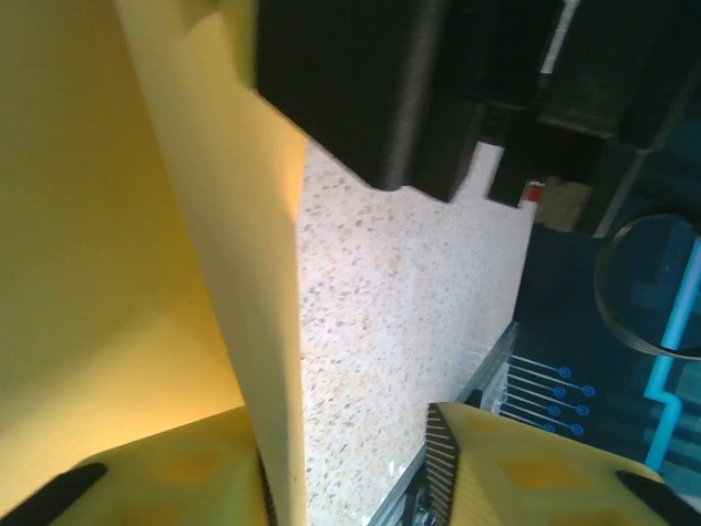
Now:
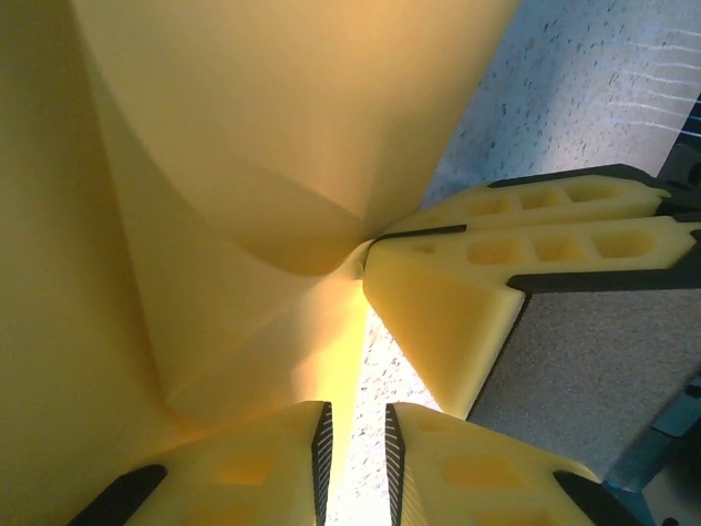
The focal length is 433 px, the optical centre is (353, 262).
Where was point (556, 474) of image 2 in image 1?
on the gripper
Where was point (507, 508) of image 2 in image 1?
on the gripper
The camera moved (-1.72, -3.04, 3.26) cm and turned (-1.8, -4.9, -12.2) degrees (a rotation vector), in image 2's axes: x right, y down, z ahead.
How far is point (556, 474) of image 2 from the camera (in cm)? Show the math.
Match in image 1: it moves with the camera, so can't triangulate
Depth ≈ 6.1 cm
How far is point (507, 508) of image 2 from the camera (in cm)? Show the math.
Match in image 1: it moves with the camera, so can't triangulate
Depth ≈ 5.6 cm
